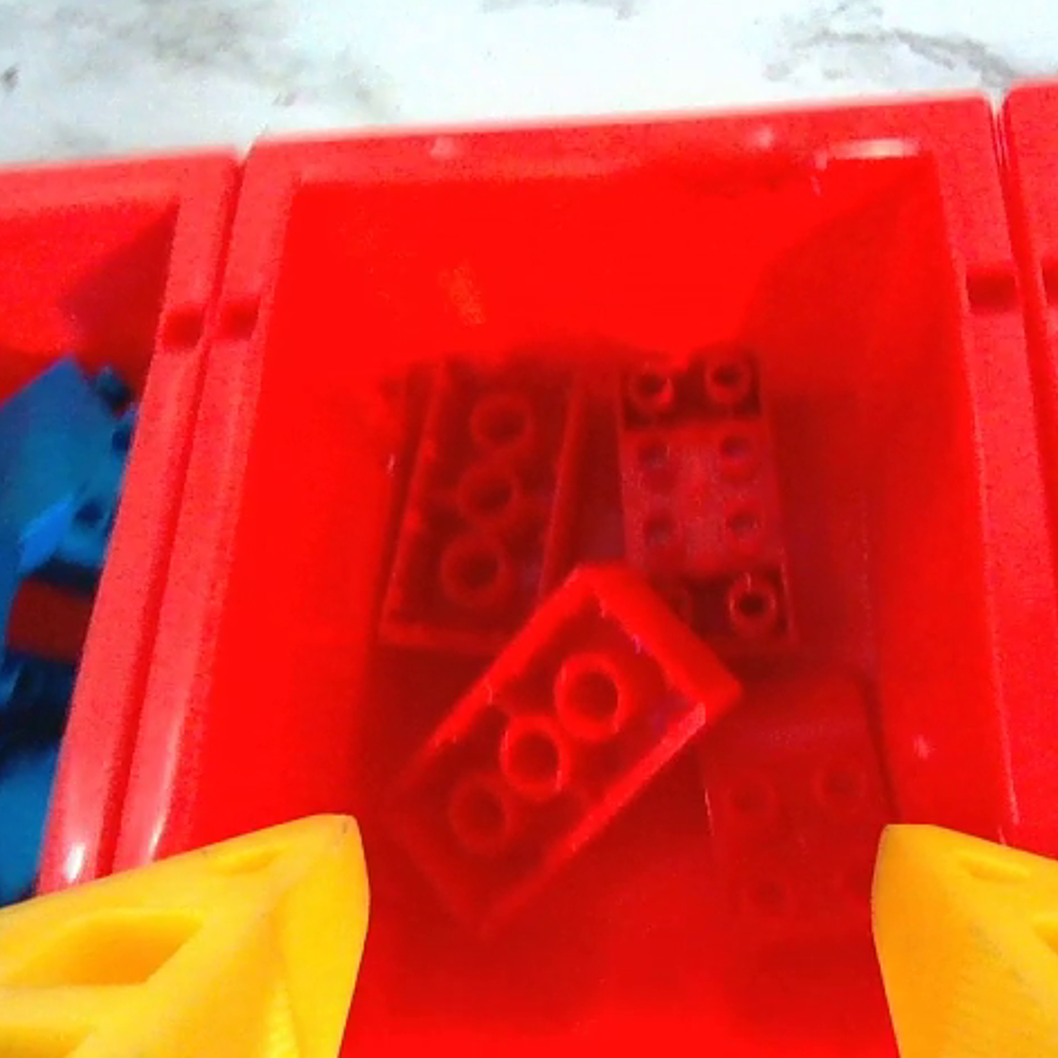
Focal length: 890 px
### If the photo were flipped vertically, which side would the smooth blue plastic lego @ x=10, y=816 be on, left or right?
left

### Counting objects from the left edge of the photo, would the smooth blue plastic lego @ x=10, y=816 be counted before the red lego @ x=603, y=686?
yes

